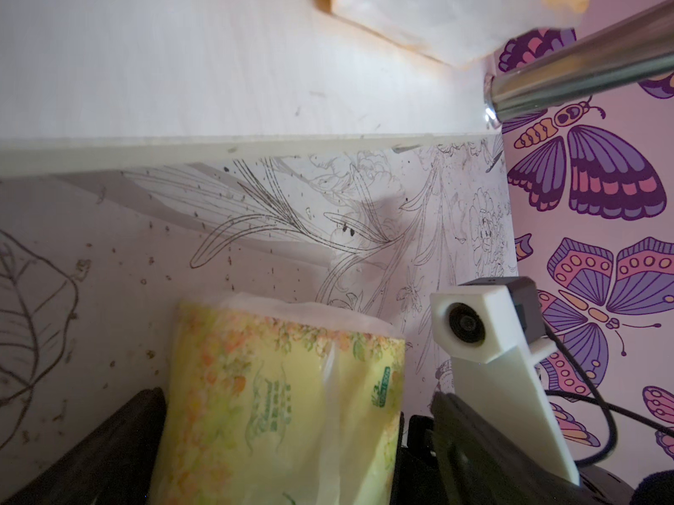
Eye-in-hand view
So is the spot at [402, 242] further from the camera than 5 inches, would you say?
yes
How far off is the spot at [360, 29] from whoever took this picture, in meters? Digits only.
0.082
